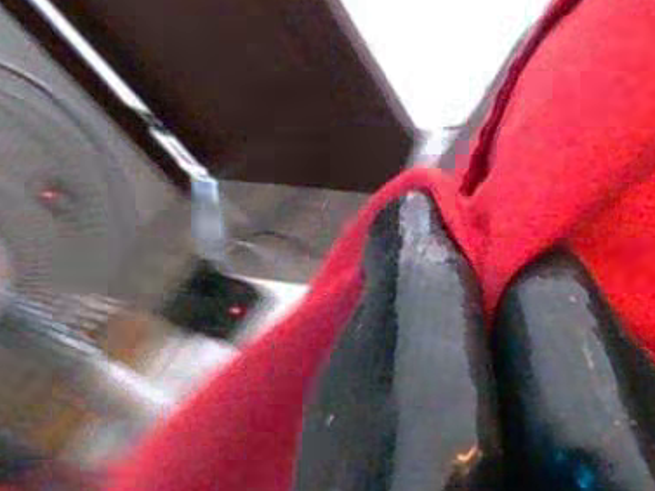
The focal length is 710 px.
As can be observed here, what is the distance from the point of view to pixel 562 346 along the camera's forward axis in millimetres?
62

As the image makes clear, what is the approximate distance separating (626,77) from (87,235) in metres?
0.56

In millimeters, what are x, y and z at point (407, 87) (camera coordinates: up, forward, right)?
(250, 1088, 125)

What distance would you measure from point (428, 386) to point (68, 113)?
557 mm

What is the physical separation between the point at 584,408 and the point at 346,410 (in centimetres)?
2.0

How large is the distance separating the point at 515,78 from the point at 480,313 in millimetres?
40

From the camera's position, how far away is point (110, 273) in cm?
60.2

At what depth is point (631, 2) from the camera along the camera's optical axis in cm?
8.0

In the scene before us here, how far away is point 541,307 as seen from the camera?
2.56 inches

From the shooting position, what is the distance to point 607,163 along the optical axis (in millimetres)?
74

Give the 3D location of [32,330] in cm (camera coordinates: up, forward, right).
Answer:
(-6.5, 56.8, -22.9)

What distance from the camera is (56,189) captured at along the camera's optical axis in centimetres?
56.3

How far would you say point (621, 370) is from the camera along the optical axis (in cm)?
6.0

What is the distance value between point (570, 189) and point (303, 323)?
0.04 meters

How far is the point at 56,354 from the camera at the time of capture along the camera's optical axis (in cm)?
58.8

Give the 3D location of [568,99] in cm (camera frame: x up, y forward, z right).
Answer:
(1.7, 7.9, 2.8)

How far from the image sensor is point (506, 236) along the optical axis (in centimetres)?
7.2
